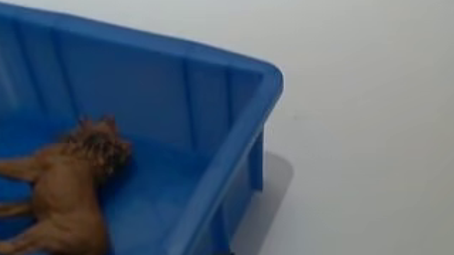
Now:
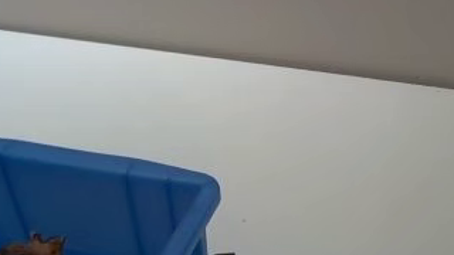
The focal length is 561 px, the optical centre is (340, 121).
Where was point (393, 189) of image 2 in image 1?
[451, 97]
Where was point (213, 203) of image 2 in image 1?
[275, 94]
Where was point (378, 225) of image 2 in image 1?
[435, 133]
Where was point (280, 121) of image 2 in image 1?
[333, 19]
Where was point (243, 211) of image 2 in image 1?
[296, 109]
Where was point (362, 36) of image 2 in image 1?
out of view
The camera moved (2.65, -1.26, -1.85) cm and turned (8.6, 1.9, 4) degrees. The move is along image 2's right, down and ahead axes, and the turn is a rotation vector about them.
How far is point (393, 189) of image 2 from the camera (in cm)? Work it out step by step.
Same point in image 1: (451, 97)
Lens distortion: small
Without the rotation = (451, 97) rotated by (-8.6, -1.9, -4) degrees = (433, 174)
Disparity in x = 433 - 393 = 40 px
Pixels from centre = 433 - 340 = 93 px
Depth = (focal length · move right - pixels from centre · move ahead) / disparity = (561 · 2.65 - 93 · (-1.85)) / 40 = (1486.65 - (-172.05)) / 40 = 1658.7 / 40 = 41.5 cm
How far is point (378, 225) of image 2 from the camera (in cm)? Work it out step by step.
Same point in image 1: (435, 133)
Lens distortion: small
Without the rotation = (435, 133) rotated by (-8.6, -1.9, -4) degrees = (421, 212)
Disparity in x = 421 - 378 = 43 px
Pixels from centre = 421 - 340 = 81 px
Depth = (focal length · move right - pixels from centre · move ahead) / disparity = (561 · 2.65 - 81 · (-1.85)) / 43 = (1486.65 - (-149.85)) / 43 = 1636.5 / 43 = 38.1 cm
